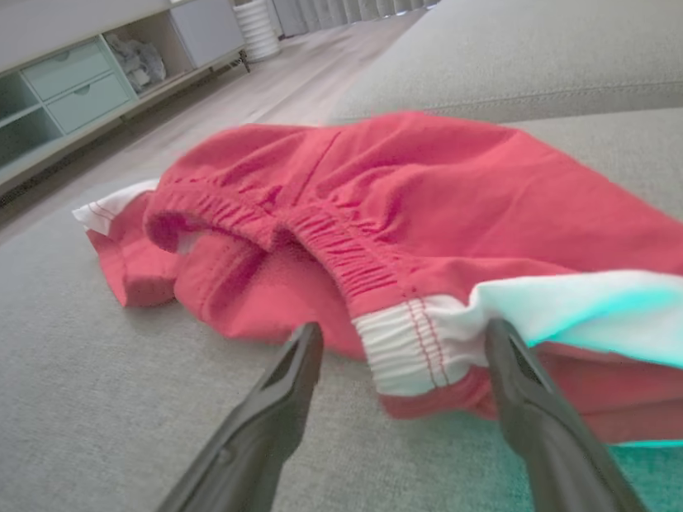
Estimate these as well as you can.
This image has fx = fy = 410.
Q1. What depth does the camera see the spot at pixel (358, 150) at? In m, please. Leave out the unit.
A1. 0.172

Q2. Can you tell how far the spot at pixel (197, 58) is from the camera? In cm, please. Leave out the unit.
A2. 272.9

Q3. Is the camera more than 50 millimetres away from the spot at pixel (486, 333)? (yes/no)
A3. Yes.

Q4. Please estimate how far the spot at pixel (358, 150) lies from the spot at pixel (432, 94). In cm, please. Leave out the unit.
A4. 37.0

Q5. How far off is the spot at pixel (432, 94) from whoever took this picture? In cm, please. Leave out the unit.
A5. 49.5

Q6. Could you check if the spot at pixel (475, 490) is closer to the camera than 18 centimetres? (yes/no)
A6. Yes.

